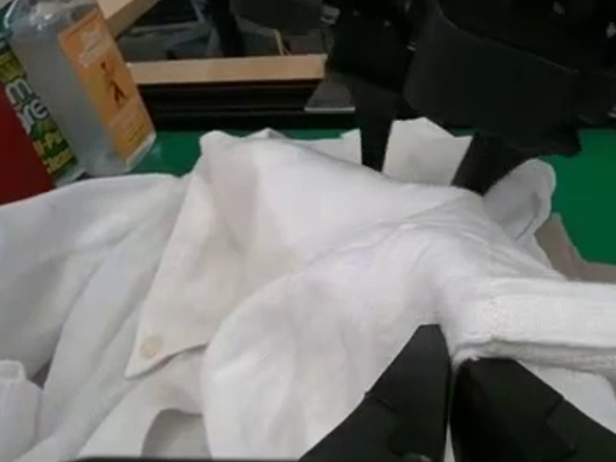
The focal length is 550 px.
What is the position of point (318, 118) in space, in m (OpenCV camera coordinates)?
(0.011, -0.105, 0.524)

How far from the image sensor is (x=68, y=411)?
21.4cm

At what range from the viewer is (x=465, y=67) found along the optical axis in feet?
0.469

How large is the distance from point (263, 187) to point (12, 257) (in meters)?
0.115

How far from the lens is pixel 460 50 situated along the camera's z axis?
14.0cm

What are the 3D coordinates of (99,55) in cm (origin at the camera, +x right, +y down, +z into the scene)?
(-17.1, -14.5, 48.9)

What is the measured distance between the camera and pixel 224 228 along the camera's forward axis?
0.249m

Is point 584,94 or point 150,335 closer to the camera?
point 584,94

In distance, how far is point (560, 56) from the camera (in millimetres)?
135

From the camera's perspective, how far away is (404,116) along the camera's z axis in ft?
0.719

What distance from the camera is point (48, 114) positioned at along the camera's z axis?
0.492m

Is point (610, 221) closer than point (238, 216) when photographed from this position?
No

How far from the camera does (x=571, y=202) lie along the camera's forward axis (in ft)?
1.220

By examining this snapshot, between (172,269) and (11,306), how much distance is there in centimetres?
6.6

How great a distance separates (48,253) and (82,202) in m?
0.030

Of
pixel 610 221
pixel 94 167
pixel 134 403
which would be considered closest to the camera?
pixel 134 403

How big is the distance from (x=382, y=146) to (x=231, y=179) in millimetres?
66
